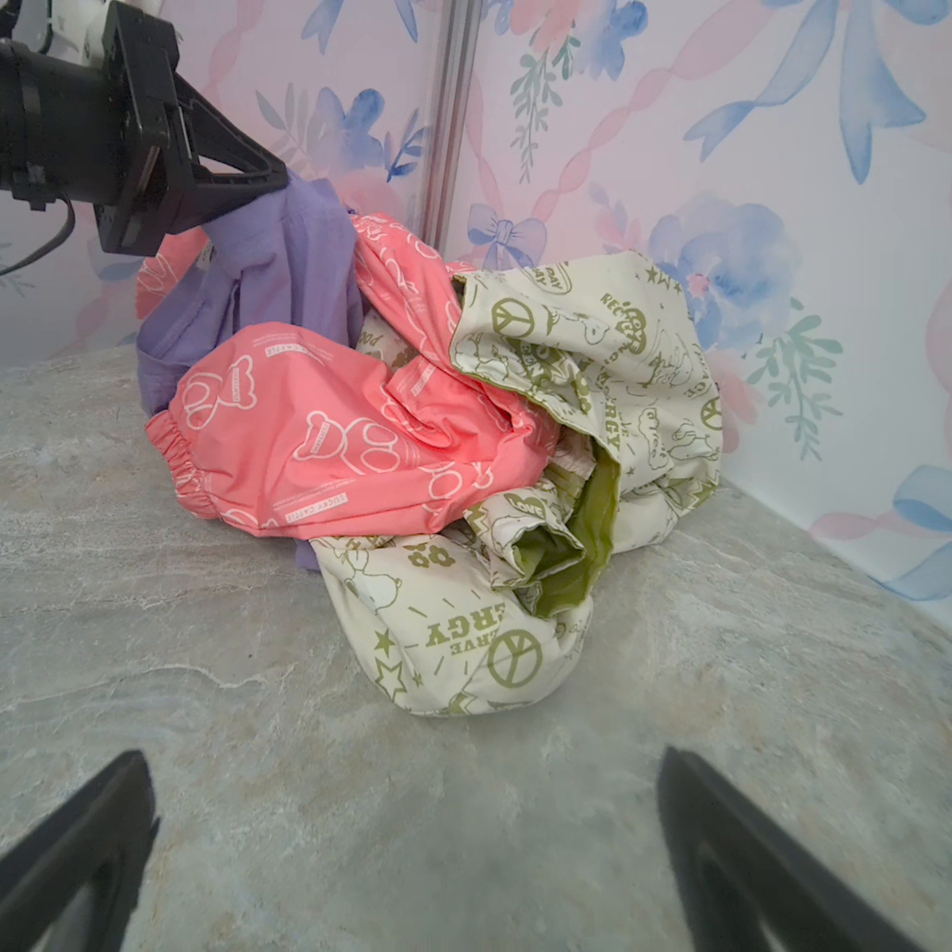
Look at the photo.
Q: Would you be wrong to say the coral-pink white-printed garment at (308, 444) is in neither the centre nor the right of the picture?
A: no
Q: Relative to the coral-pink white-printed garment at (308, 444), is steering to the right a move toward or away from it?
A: away from
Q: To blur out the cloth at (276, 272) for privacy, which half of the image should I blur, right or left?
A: left
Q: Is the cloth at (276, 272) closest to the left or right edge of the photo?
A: left
